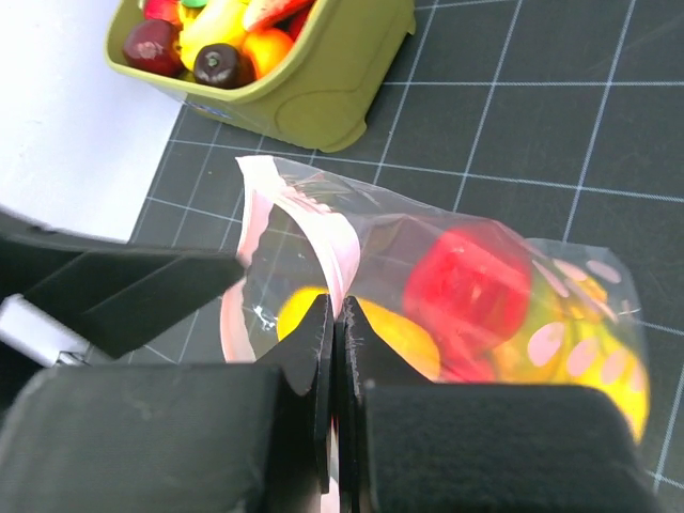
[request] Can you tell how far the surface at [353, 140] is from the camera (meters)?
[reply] around 0.520 meters
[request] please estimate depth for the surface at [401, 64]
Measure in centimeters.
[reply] around 52.1 centimeters
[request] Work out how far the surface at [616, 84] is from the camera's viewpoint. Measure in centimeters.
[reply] around 39.1 centimeters
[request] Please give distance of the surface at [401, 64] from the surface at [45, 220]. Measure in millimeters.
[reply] around 581 millimeters
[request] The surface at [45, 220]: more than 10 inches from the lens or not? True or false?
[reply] true
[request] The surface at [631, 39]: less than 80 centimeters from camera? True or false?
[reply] true
